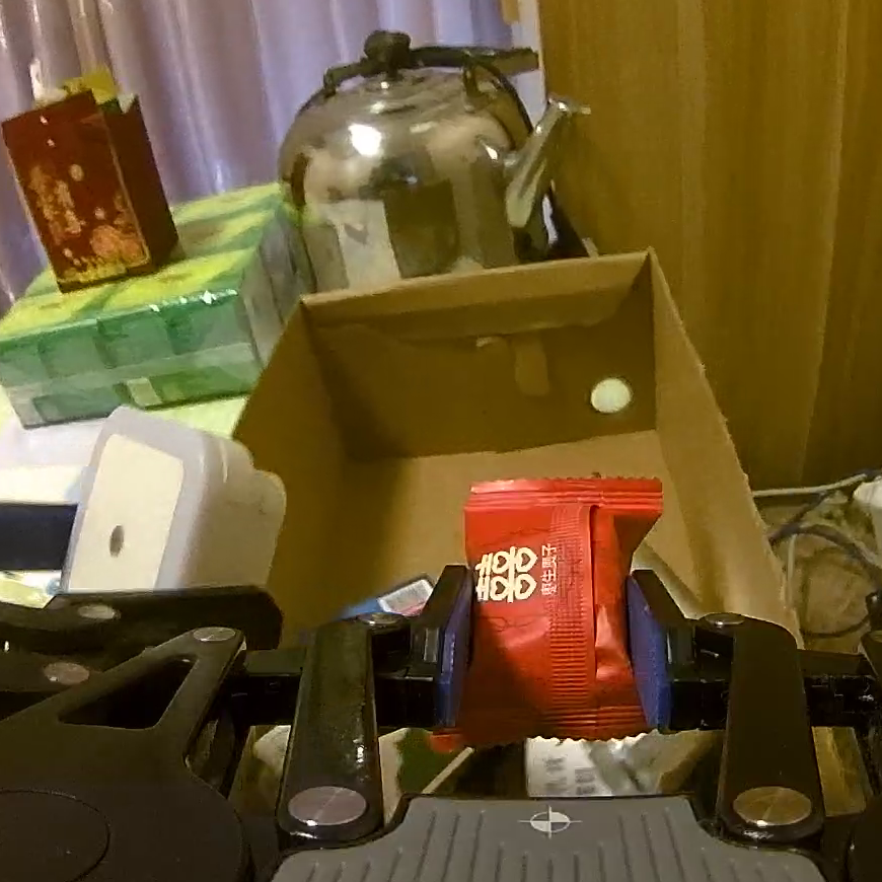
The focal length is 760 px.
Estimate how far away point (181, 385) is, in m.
0.563
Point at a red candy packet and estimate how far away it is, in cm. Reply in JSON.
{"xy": [547, 547], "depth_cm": 12.5}
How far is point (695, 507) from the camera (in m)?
0.375
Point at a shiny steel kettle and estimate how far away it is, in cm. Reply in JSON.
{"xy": [418, 163], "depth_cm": 54.9}
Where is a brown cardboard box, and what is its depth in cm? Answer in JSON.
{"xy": [395, 396], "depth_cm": 46.5}
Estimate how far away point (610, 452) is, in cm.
48.1
